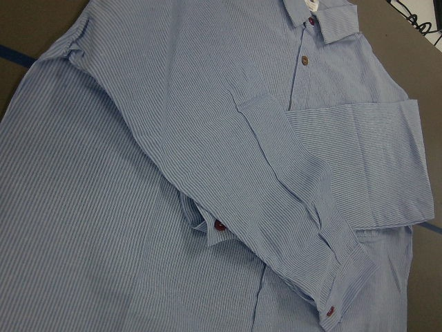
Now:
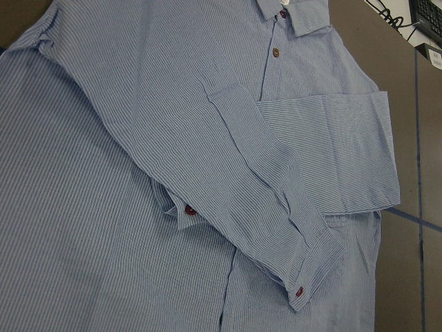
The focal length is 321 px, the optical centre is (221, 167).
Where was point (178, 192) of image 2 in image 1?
[208, 207]
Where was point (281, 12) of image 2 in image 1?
[310, 19]
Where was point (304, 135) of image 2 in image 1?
[334, 146]
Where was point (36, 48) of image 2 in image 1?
[66, 58]
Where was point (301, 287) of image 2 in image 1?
[332, 306]
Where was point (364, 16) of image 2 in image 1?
[393, 22]
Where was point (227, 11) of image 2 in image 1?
[256, 18]
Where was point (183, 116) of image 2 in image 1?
[212, 127]
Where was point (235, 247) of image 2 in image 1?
[264, 264]
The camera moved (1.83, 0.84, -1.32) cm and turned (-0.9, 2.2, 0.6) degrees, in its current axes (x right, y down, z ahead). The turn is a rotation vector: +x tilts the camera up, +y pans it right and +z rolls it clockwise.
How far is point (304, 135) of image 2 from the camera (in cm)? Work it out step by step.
In image 1: (334, 146)
Lens distortion: small
Corrected for the turn = (334, 146) rotated by (0.9, -2.2, -0.6) degrees = (320, 140)
Disparity in x = 320 - 304 = 16 px
Pixels from centre = 320 - 221 = 99 px
Depth = (focal length · move right - pixels from centre · move ahead) / disparity = (321 · 1.83 - 99 · (-1.32)) / 16 = (587.43 - (-130.68)) / 16 = 718.11 / 16 = 44.9 cm
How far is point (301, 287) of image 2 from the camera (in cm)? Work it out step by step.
In image 1: (332, 306)
Lens distortion: small
Corrected for the turn = (332, 306) rotated by (0.9, -2.2, -0.6) degrees = (319, 297)
Disparity in x = 319 - 301 = 18 px
Pixels from centre = 319 - 221 = 98 px
Depth = (focal length · move right - pixels from centre · move ahead) / disparity = (321 · 1.83 - 98 · (-1.32)) / 18 = (587.43 - (-129.36)) / 18 = 716.79 / 18 = 39.8 cm
